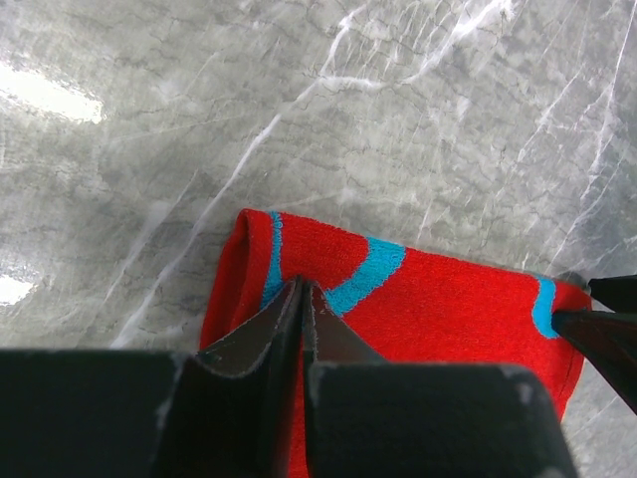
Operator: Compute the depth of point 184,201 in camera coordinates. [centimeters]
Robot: Approx. 12.8 centimeters
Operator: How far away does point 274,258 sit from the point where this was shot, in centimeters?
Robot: Approx. 13.9 centimeters
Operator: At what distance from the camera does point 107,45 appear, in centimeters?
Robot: Approx. 11.0 centimeters
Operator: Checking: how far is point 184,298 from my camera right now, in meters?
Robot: Approx. 0.134 meters
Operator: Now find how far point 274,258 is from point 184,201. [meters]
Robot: Approx. 0.036 meters
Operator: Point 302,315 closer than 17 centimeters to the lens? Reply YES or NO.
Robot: YES
